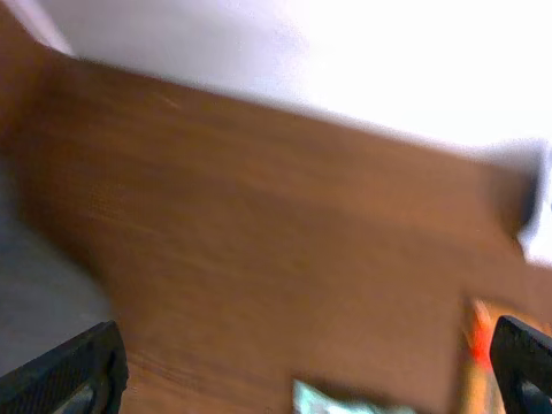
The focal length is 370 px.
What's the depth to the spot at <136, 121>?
55.6 cm
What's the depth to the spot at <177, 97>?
56.7 cm
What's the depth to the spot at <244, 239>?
48.1 cm
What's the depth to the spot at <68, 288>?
44.0 cm
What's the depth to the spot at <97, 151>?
54.1 cm
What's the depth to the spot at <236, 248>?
47.7 cm
